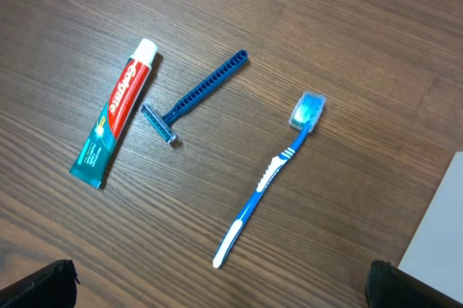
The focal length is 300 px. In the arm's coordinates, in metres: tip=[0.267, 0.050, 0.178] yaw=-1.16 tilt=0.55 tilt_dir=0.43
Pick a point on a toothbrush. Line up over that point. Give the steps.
Toothbrush: pixel (310, 98)
Going straight down, the gripper lands at: (223, 223)
Gap right in the picture ≈ 0.079 m
Gap up in the picture ≈ 0.117 m
Picture right, in the arm's axes = (cos(yaw), sin(yaw)) = (cos(-1.16), sin(-1.16)) = (0.399, -0.917)
Picture up, in the arm's axes = (-sin(yaw), cos(yaw)) = (0.917, 0.399)
Move = gap right × picture right + gap up × picture up = 0.079 × (0.399, -0.917) + 0.117 × (0.917, 0.399) = (0.139, -0.026) m
New position = tip + move = (0.267, 0.050) + (0.139, -0.026) = (0.406, 0.024) m
Length of the move = √(0.139² + (-0.026)²) = 0.141 m
Lined up to begin with (within 0.02 m)? 0.141 ≥ 0.02, so no
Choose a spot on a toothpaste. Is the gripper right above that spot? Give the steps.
Toothpaste: pixel (88, 167)
Going straight down, the gripper lands at: (223, 223)
Gap right in the picture ≈ -0.126 m
Gap up in the picture ≈ 0.049 m
Picture right, in the arm's axes = (cos(yaw), sin(yaw)) = (cos(-1.16), sin(-1.16)) = (0.399, -0.917)
Picture up, in the arm's axes = (-sin(yaw), cos(yaw)) = (0.917, 0.399)
Move = gap right × picture right + gap up × picture up = -0.126 × (0.399, -0.917) + 0.049 × (0.917, 0.399) = (-0.005, 0.135) m
New position = tip + move = (0.267, 0.050) + (-0.005, 0.135) = (0.262, 0.185) m
Length of the move = √((-0.005)² + 0.135²) = 0.135 m
Lined up (within 0.02 m)? 0.135 ≥ 0.02, so no
